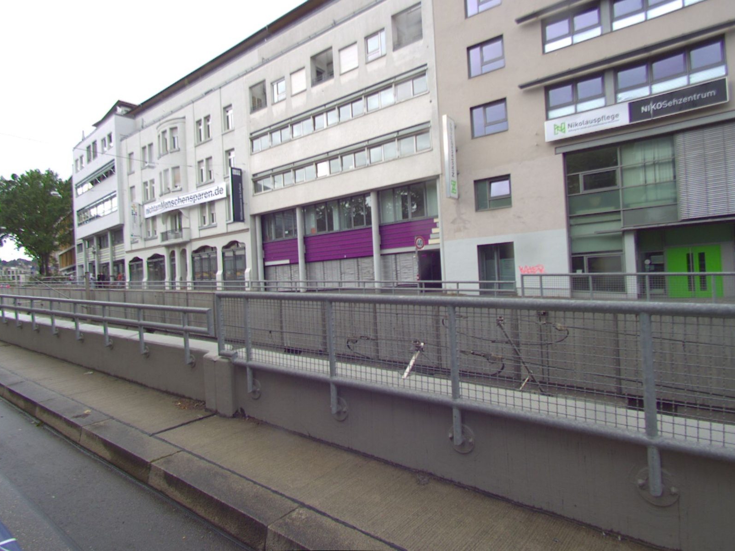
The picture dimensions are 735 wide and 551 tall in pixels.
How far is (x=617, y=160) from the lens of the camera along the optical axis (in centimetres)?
2048

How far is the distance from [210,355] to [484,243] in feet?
46.2

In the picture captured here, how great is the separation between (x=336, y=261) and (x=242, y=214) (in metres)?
9.15

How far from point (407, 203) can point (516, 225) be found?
11142 mm

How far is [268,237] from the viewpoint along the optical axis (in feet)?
114

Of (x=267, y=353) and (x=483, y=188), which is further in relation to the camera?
(x=483, y=188)

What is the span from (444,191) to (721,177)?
11139 millimetres

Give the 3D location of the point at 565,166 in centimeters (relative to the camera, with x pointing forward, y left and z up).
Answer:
(2161, -896, 481)

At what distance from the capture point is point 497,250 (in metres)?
23.7

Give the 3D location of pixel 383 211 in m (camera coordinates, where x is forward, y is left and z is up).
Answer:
(28.36, -0.94, 3.81)

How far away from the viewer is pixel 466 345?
1151cm

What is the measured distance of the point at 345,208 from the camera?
3020 cm

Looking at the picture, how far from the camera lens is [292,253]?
3252 centimetres

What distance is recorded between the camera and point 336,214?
30.6 m

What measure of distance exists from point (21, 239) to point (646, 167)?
265ft

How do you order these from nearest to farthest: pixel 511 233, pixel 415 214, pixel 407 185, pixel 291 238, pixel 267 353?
pixel 267 353
pixel 511 233
pixel 407 185
pixel 415 214
pixel 291 238

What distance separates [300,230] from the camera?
31412 millimetres

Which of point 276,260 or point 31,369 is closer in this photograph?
point 31,369

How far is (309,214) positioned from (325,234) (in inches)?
91.2

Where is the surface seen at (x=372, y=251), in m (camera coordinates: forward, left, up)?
(28.29, -0.26, 1.40)

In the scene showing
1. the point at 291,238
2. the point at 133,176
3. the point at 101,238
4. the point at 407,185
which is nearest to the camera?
the point at 407,185

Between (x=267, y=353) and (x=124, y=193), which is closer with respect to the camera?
(x=267, y=353)

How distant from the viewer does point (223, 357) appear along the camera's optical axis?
1758cm
